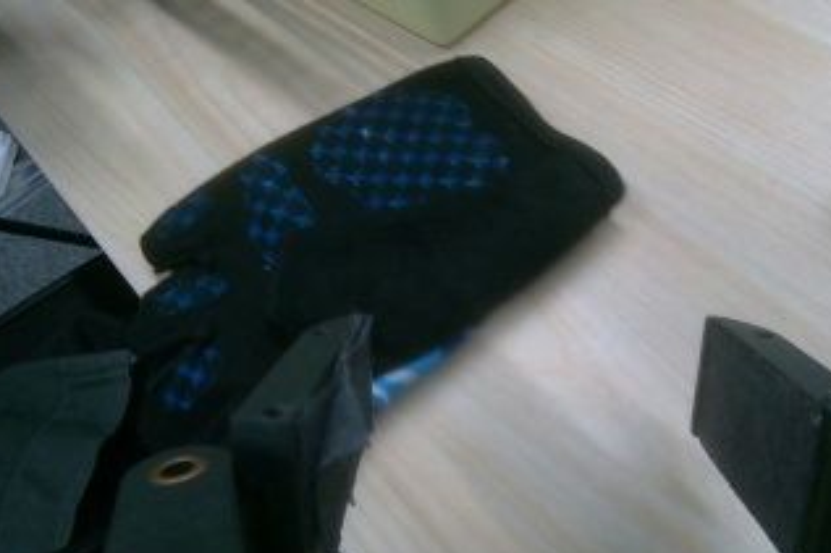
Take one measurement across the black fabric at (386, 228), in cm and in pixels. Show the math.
Physical size ≈ 12.1 cm
Edges: (137, 353), (567, 139)
Size in the image = sqrt((567 - 137)^2 + (353 - 139)^2) = 480 px
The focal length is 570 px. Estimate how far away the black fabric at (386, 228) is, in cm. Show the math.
Depth = focal length * physical size / size in the image = 570 * 12.1 / 480 = 14.4 cm
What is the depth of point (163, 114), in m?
0.187
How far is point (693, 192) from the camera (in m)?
0.150
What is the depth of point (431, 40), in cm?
18.4
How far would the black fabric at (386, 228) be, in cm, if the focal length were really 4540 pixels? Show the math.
Depth = focal length * physical size / size in the image = 4540 * 12.1 / 480 = 114.4 cm
